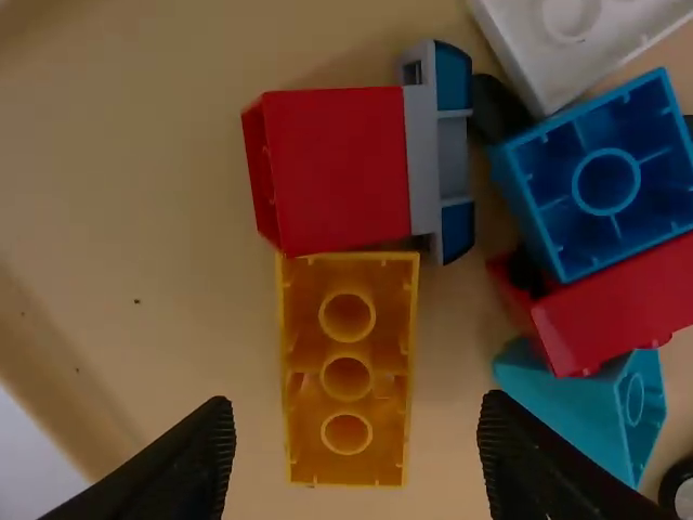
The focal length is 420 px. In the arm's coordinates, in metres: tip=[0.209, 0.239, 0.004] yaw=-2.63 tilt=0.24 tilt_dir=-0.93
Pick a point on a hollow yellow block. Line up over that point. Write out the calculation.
Hollow yellow block: at (347, 460)
Spot straight below the gripper: (359, 384)
Gap right in the image ~ -0.004 m
Gap up in the image ~ -0.025 m
Image right, in the arm's axes = (cos(yaw), sin(yaw)) = (cos(-2.63), sin(-2.63)) = (-0.872, -0.490)
Image up, in the arm's axes = (-sin(yaw), cos(yaw)) = (0.490, -0.872)
Move = gap right * image right + gap up * image up = -0.004 * (-0.872, -0.490) + (-0.025) * (0.490, -0.872) = (-0.009, 0.024) m
Target = tip + move = (0.209, 0.239) + (-0.009, 0.024) = (0.200, 0.263) m
Distance to move = sqrt((-0.009)**2 + 0.024**2) = 0.026 m
Lined up to begin with (within 0.02 m)? 0.026 >= 0.02, so no
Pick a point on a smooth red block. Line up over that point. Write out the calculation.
Smooth red block: at (338, 168)
Spot straight below the gripper: (359, 384)
Gap right in the image ~ -0.004 m
Gap up in the image ~ 0.054 m
Image right, in the arm's axes = (cos(yaw), sin(yaw)) = (cos(-2.63), sin(-2.63)) = (-0.872, -0.490)
Image up, in the arm's axes = (-sin(yaw), cos(yaw)) = (0.490, -0.872)
Move = gap right * image right + gap up * image up = -0.004 * (-0.872, -0.490) + 0.054 * (0.490, -0.872) = (0.030, -0.045) m
Target = tip + move = (0.209, 0.239) + (0.030, -0.045) = (0.239, 0.194) m
Distance to move = sqrt(0.030**2 + (-0.045)**2) = 0.054 m
Lined up to begin with (within 0.02 m)? 0.054 >= 0.02, so no
